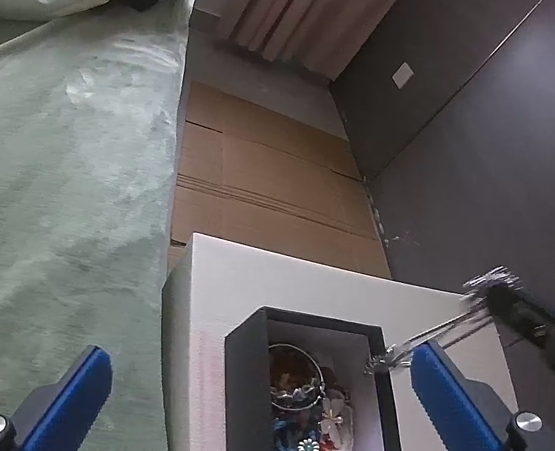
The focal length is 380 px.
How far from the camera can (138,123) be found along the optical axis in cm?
36.4

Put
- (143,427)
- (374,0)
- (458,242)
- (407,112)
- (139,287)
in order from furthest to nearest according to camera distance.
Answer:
(374,0), (407,112), (458,242), (139,287), (143,427)

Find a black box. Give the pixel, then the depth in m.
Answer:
(244, 406), 0.212 m

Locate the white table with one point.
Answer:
(195, 307)

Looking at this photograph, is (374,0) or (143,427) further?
(374,0)

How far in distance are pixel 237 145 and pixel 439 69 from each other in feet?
2.440

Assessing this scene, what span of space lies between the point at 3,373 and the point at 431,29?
4.984 ft

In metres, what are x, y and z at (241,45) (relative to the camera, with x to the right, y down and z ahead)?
(-0.148, -0.772, 1.484)

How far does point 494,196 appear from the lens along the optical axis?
2.922ft

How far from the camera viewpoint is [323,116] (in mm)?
1575

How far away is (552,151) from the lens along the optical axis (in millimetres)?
744

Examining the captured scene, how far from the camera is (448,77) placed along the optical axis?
110.6cm

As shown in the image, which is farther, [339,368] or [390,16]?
[390,16]

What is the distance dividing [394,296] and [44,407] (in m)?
0.382

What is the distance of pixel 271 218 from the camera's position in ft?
3.439

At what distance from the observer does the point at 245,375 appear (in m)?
0.222

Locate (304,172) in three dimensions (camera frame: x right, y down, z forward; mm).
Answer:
(92, -178, 1262)

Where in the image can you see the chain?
(435, 335)

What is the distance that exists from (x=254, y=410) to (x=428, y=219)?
1.011m

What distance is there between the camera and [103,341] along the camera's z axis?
0.733ft

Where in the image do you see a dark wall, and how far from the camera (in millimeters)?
(539, 123), 783 millimeters
